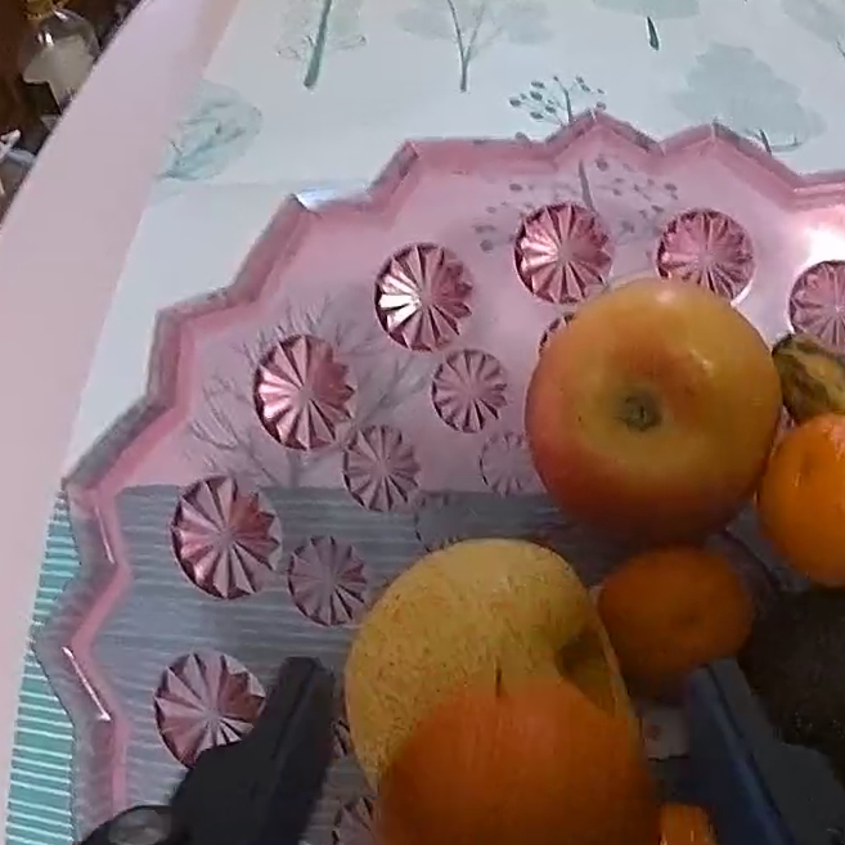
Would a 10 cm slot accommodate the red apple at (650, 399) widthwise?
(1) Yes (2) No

(1) Yes

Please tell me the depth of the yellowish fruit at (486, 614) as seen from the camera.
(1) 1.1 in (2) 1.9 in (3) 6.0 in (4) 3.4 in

(3) 6.0 in

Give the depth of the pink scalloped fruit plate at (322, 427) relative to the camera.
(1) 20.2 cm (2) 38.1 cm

(1) 20.2 cm

